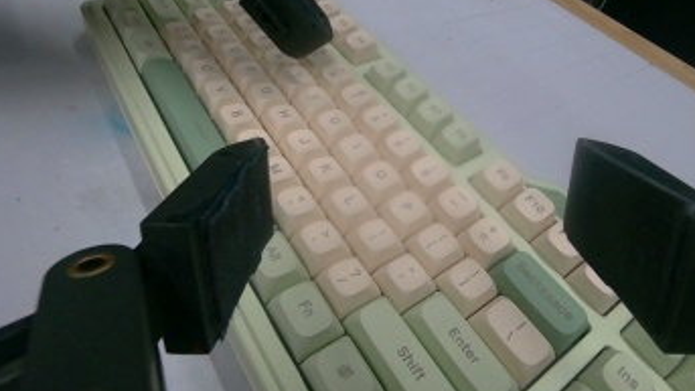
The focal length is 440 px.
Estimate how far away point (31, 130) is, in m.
0.208
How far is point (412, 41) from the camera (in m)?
0.339
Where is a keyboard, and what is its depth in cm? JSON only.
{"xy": [424, 292], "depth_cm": 15.6}
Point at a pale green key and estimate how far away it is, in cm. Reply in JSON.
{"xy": [475, 371], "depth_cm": 13.9}
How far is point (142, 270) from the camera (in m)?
0.064
